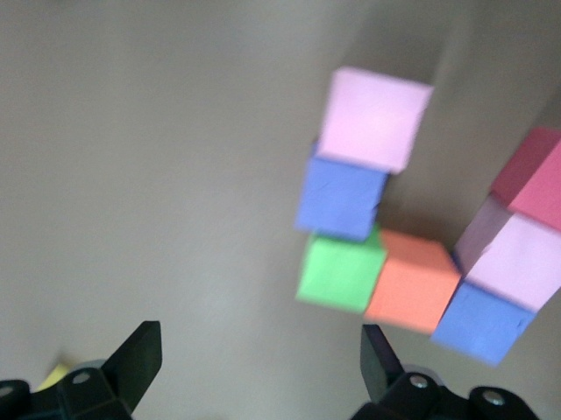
With the pink block @ (x=374, y=109) as the goal, is the required motion of the pink cube @ (x=527, y=185) to the left or to the right in the image?
Left
On the screen, which way vertically is the pink cube @ (x=527, y=185) from the pink block @ (x=374, y=109)? Up or down?
Down
